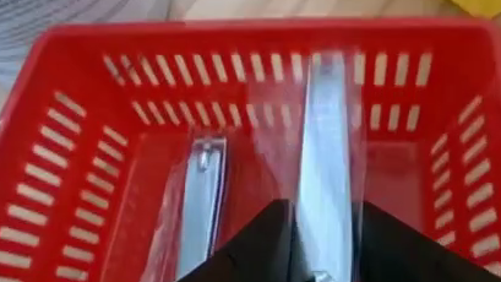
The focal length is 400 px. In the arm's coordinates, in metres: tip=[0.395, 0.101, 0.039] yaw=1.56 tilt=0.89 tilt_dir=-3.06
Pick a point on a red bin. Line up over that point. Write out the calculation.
Red bin: at (52, 148)
Where the gripper would land: (323, 221)
Error right in the image: about -0.090 m
Error up in the image: about 0.029 m
Image right, in the arm's axes = (cos(yaw), sin(yaw)) = (cos(1.56), sin(1.56)) = (0.011, 1.000)
Image up, in the arm's axes = (-sin(yaw), cos(yaw)) = (-1.000, 0.011)
Move = error right * image right + error up * image up = -0.090 * (0.011, 1.000) + 0.029 * (-1.000, 0.011) = (-0.030, -0.090) m
Goal = tip + move = (0.395, 0.101) + (-0.030, -0.090) = (0.365, 0.011) m
Distance to move = sqrt((-0.030)^2 + (-0.090)^2) = 0.095 m
Lined up to begin with (within 0.02 m)? 0.095 >= 0.02, so no
